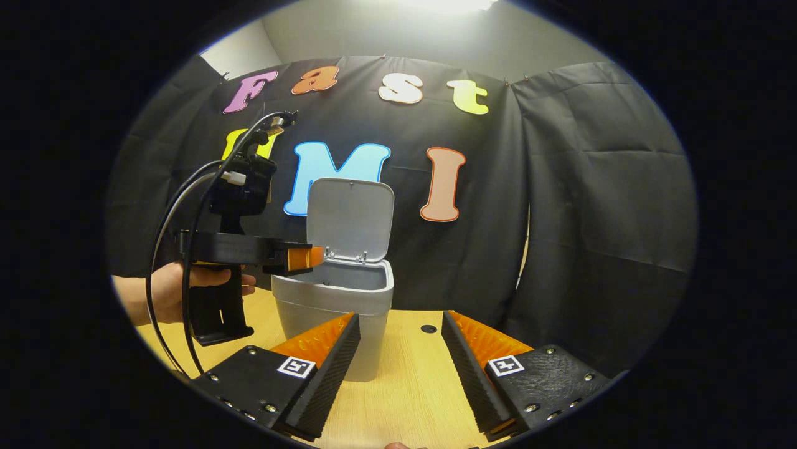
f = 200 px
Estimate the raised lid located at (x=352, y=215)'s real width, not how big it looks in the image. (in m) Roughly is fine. 0.19
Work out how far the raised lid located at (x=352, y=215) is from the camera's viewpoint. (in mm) 418
